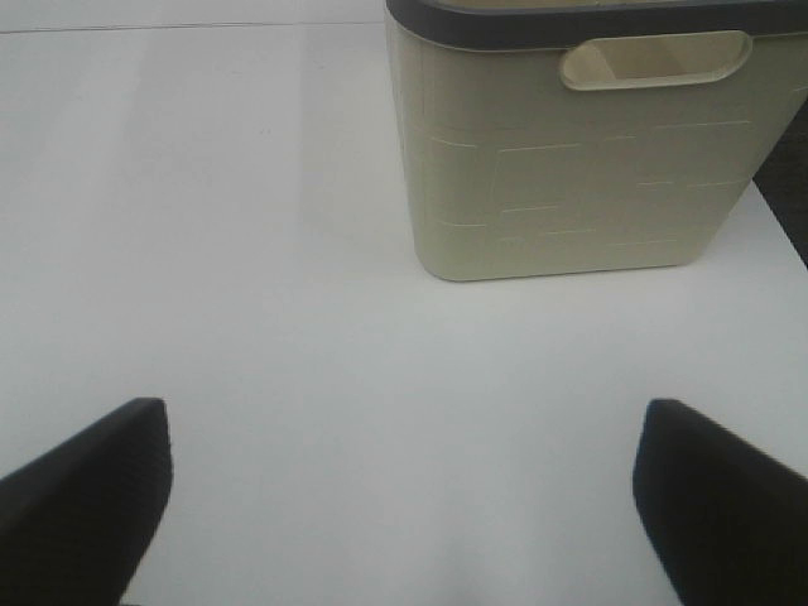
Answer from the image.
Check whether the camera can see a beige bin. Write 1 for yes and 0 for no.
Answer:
1
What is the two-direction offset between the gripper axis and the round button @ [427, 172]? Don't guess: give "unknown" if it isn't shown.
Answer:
unknown
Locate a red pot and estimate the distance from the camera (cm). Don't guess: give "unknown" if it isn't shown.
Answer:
unknown
